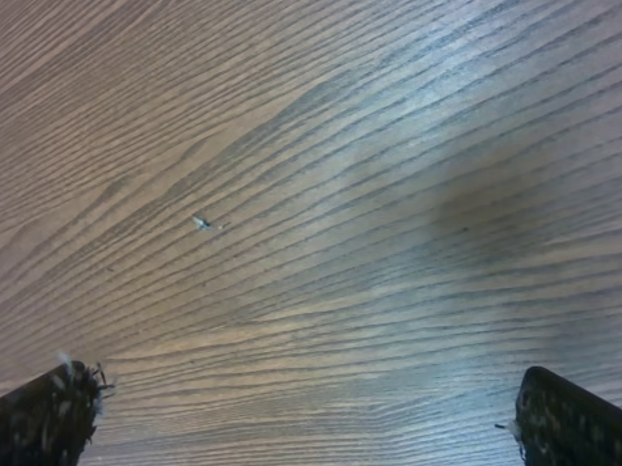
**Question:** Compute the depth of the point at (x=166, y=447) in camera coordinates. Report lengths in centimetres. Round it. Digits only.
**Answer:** 33

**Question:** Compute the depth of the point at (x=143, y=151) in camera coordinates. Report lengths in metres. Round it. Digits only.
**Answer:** 0.28

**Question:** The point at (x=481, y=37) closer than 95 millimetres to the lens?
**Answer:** no

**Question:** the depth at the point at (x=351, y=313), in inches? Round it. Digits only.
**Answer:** 10

